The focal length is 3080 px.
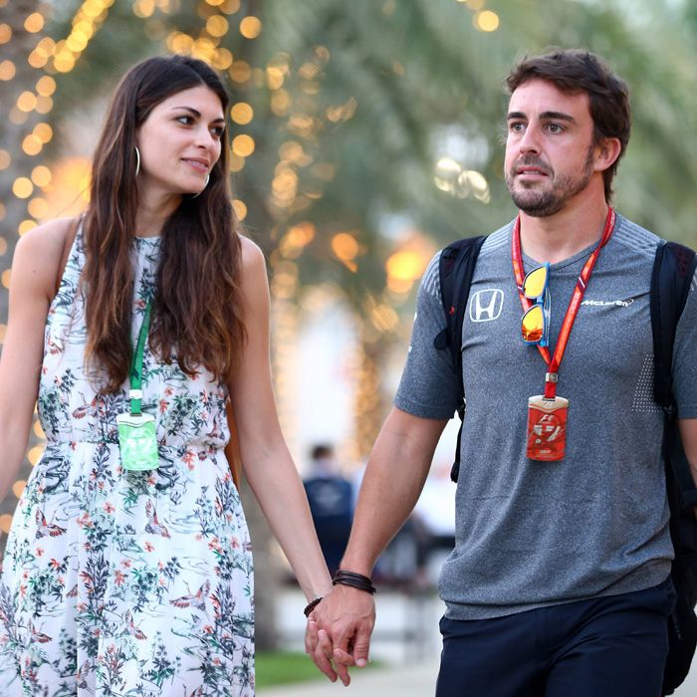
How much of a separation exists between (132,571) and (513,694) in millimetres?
977

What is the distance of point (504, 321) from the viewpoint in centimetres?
773

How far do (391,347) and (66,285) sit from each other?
98.5ft

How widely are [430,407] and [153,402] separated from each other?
94cm

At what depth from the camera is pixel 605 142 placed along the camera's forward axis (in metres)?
8.03

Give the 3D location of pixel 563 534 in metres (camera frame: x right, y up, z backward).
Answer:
(0.52, -0.45, -7.42)

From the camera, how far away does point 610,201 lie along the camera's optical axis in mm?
8234

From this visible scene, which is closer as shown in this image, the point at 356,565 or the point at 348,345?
the point at 356,565

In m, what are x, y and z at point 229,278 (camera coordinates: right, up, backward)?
(-0.31, 0.19, -8.14)

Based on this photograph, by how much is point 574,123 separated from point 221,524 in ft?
4.49

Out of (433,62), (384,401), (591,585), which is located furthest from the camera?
(384,401)

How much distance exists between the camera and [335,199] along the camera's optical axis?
87.8 ft

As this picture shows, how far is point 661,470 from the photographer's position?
7.62m

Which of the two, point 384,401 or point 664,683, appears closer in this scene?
point 664,683

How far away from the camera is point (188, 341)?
7.84m

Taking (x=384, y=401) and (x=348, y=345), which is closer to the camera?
(x=384, y=401)

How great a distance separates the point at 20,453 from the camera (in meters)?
7.90

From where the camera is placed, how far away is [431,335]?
8.21m

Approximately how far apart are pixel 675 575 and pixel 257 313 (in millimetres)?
1414

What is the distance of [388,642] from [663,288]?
68.2 feet

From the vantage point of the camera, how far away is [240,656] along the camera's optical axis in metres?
7.74

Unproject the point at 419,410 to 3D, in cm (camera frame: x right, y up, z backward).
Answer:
(19, -17, -835)

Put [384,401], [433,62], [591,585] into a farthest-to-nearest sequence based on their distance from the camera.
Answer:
1. [384,401]
2. [433,62]
3. [591,585]
